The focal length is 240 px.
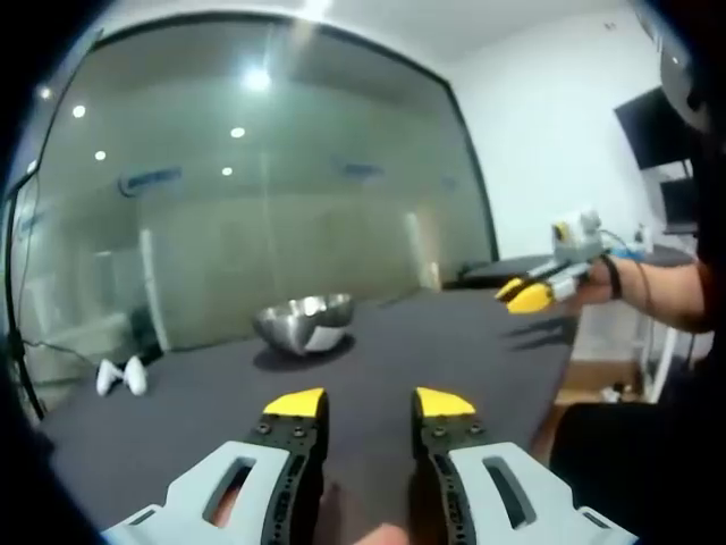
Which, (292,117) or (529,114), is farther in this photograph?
(529,114)

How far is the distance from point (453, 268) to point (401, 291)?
1.310ft

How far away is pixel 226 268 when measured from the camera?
631 millimetres

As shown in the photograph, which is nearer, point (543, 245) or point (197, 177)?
point (197, 177)

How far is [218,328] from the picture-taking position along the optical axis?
61.0cm

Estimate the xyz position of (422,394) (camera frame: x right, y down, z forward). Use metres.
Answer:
(0.024, 0.054, 0.098)

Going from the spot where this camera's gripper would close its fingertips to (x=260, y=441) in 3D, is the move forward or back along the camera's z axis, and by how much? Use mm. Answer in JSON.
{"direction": "back", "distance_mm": 63}

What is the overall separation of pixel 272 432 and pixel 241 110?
96.2 cm

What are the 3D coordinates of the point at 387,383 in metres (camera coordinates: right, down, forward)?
(0.021, 0.131, 0.275)

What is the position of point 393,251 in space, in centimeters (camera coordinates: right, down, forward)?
(9.5, -10.4, 100.6)

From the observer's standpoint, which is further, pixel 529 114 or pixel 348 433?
pixel 529 114

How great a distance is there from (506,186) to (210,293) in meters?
1.699

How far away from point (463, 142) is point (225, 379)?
69.86 inches

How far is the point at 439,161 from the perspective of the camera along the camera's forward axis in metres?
1.219

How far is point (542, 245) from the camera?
1235 mm

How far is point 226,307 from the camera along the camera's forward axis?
62.8cm

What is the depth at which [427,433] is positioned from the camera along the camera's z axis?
6.8 centimetres

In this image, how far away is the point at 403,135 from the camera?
107.5 cm

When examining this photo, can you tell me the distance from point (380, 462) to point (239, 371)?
12.94 inches

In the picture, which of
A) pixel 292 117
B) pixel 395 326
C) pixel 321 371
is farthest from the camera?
pixel 292 117

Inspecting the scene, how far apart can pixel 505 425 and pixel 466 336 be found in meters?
0.229

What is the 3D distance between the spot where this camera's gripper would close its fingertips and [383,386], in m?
0.167

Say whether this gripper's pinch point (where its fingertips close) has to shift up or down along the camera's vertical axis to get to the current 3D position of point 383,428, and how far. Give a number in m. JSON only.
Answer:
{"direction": "down", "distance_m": 0.089}

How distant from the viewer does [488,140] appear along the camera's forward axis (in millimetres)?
1338

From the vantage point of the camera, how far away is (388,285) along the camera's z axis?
0.983 m

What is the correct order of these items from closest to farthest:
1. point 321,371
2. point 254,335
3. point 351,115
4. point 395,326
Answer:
point 321,371 < point 395,326 < point 254,335 < point 351,115

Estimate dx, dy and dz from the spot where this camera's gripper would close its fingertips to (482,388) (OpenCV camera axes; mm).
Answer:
(122, 69, 91)
